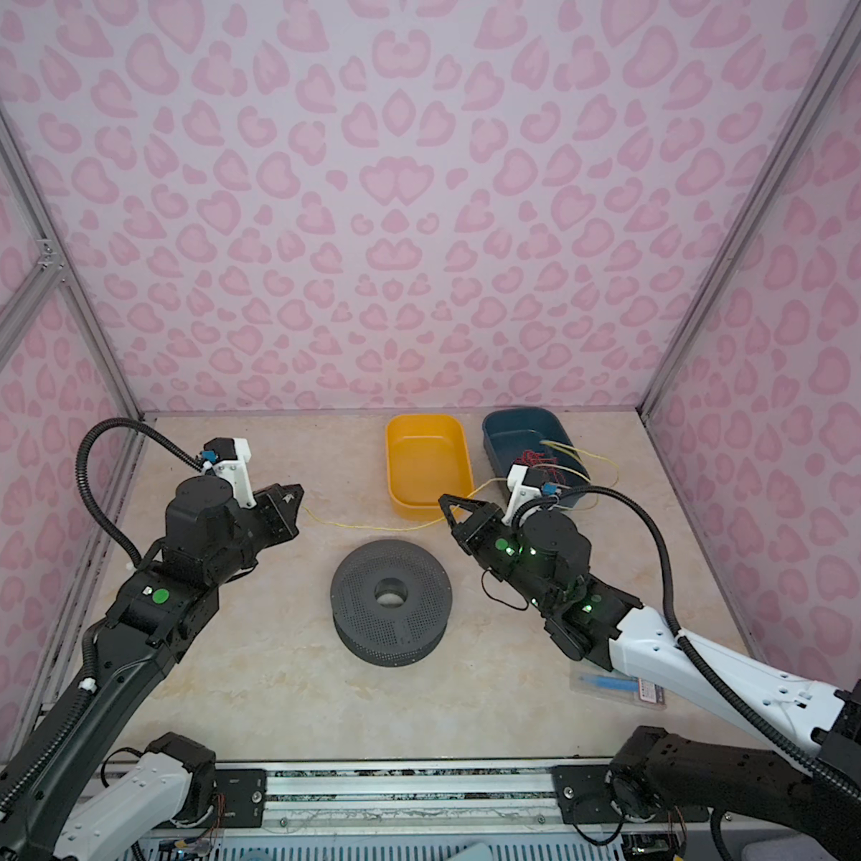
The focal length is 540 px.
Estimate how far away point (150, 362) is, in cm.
115.9
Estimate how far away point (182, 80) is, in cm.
78.1
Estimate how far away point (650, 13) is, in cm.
72.7
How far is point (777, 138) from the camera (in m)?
0.83
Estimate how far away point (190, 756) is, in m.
0.65
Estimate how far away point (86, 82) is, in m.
0.78
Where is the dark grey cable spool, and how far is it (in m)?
(380, 634), 0.834 m
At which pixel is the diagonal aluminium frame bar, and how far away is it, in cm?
(46, 269), 91.4 cm
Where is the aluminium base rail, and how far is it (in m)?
(458, 798), 0.763 m
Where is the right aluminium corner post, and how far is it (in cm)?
(854, 16), 70.3 cm
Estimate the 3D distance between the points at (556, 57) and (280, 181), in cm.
44.5
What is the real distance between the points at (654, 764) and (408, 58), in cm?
97.4
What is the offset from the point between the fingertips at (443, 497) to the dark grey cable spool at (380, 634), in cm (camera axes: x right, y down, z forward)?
-8.8, 21.8, 6.4
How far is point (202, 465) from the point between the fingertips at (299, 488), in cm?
15.8
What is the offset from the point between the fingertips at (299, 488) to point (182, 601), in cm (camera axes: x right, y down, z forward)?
-8.4, 9.4, -22.5
